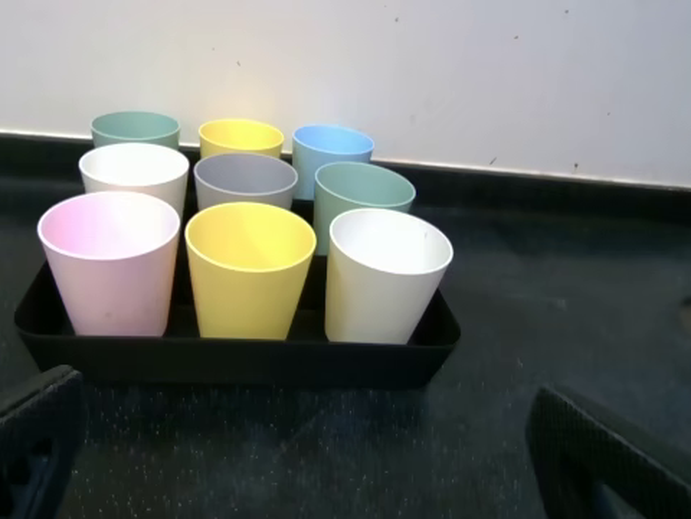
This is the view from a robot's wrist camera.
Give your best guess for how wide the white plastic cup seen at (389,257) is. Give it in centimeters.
6.1
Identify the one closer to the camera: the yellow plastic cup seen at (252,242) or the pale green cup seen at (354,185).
yellow plastic cup
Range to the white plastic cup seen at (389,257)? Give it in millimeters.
302
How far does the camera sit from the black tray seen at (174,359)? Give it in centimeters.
26.4
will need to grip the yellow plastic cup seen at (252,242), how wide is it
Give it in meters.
0.062
